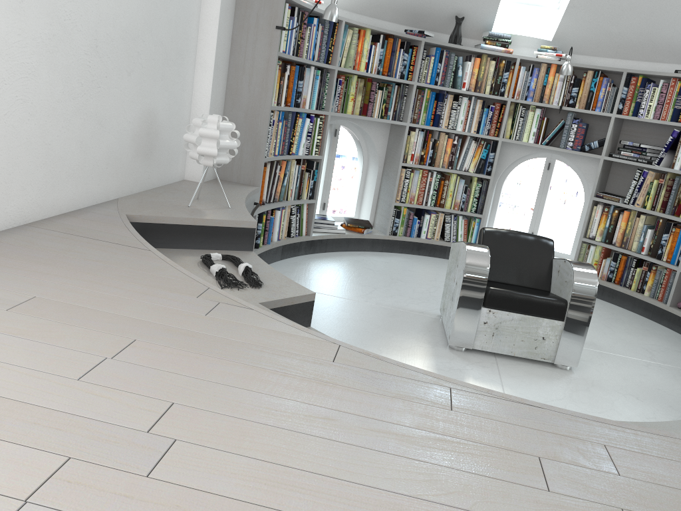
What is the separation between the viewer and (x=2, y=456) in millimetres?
1107

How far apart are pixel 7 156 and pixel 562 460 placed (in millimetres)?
2251

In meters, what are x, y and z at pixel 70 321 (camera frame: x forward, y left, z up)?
(1.70, 0.78, -0.24)

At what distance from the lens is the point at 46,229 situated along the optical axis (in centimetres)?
251

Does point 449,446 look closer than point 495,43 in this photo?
Yes

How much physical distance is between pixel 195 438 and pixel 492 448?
69cm

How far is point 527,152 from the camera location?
5989mm

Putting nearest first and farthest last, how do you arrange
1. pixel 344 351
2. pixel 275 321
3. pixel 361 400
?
pixel 361 400
pixel 344 351
pixel 275 321

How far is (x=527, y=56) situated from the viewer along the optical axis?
18.0 ft

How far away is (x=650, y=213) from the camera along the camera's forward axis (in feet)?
16.7

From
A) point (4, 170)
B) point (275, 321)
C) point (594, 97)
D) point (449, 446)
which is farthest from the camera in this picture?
point (594, 97)

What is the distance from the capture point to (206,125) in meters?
3.46

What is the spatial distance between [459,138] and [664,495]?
4724 millimetres

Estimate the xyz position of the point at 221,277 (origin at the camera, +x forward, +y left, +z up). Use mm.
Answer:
(2792, 562, -186)

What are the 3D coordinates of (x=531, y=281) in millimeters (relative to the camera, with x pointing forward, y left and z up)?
(4017, -1303, -300)

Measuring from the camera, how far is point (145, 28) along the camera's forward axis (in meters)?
3.22

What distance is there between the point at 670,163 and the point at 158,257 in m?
4.63

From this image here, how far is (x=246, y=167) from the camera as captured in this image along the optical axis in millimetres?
4329

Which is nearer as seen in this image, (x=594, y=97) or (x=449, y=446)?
(x=449, y=446)

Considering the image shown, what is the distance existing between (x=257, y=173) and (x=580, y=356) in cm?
259

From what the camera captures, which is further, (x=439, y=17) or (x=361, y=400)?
(x=439, y=17)

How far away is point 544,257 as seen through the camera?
4061 mm

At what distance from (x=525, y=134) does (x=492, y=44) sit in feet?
2.95
